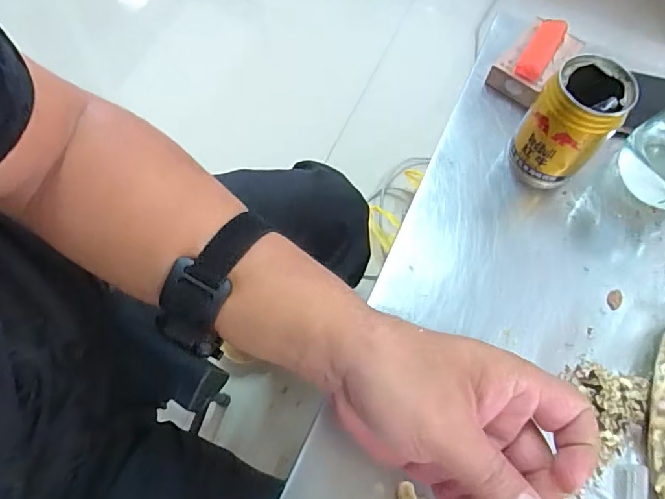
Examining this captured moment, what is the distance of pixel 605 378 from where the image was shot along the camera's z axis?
0.36 meters

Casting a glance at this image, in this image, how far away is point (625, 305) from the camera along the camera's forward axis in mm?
390

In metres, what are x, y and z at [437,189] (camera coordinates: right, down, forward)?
(0.091, -0.051, 0.418)

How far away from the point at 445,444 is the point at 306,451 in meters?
0.14

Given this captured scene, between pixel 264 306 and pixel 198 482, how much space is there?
9.36 inches

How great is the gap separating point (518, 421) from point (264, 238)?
16.9 centimetres

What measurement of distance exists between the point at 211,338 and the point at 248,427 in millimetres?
792

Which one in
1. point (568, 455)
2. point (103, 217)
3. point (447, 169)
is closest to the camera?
point (568, 455)

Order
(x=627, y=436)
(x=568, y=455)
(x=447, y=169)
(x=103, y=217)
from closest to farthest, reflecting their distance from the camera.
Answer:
(x=568, y=455)
(x=103, y=217)
(x=627, y=436)
(x=447, y=169)

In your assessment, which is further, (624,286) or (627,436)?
(624,286)

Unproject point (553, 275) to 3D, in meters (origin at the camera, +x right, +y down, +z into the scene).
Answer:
(0.182, 0.021, 0.400)

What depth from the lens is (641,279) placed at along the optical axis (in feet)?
1.32

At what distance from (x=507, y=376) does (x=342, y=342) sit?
0.276 ft

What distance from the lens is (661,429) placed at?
1.100 feet

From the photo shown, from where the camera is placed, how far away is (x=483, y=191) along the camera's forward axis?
0.43 metres

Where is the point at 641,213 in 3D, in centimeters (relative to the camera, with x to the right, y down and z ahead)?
(27.0, -3.2, 42.3)

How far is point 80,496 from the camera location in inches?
12.90

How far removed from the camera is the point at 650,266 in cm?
40.6

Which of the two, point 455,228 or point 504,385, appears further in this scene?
point 455,228

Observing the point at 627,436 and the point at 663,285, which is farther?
the point at 663,285

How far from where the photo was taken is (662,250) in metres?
0.41

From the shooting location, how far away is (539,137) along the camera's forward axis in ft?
1.28

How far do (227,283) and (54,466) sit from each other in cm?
15.6
